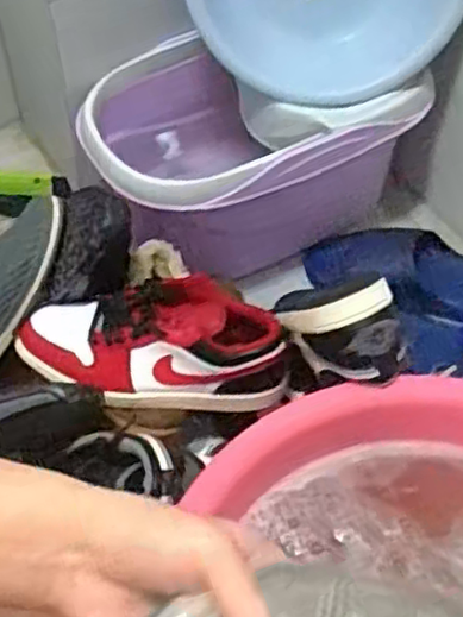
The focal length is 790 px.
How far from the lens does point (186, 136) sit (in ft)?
3.37

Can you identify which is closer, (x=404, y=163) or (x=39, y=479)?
(x=39, y=479)

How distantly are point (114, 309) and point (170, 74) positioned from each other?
13.69 inches

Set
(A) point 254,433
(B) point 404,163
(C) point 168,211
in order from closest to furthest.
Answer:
(A) point 254,433 → (C) point 168,211 → (B) point 404,163

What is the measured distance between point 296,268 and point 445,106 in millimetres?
283

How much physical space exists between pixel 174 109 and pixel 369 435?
50.4cm

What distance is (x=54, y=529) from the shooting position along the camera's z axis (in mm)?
327

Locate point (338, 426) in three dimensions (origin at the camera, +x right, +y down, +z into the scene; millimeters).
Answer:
(96, 105, 722)

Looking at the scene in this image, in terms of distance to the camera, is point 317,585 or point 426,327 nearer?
point 317,585

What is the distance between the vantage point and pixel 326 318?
703 millimetres

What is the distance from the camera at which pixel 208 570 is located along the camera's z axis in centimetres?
31.3

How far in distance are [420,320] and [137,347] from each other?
383 mm

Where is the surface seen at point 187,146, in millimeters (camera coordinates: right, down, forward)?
(-58, -212, 1031)

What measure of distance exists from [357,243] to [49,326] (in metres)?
0.43

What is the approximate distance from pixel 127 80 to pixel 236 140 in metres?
0.16

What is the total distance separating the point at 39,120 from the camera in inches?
47.13

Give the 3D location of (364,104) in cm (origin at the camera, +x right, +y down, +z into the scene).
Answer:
(15.7, -24.2, 92.7)

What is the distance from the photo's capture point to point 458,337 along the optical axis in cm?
94.9

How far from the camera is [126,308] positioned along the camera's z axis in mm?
807

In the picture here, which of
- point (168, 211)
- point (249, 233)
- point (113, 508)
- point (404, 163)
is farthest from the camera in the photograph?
point (404, 163)

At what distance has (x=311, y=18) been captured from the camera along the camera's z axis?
38.55 inches

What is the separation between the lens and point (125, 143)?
3.256 feet

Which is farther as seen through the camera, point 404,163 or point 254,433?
point 404,163
